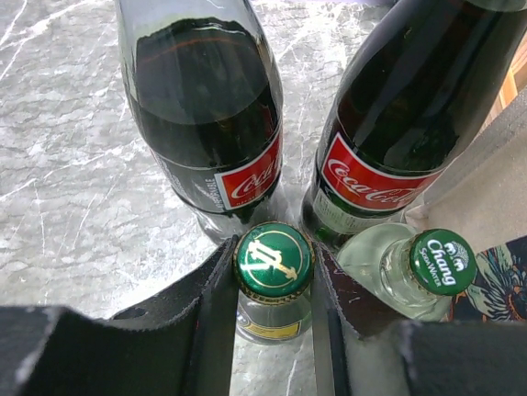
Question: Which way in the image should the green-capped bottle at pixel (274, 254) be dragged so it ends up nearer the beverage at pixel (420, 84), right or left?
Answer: right

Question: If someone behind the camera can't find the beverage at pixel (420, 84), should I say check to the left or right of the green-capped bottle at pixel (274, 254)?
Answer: right

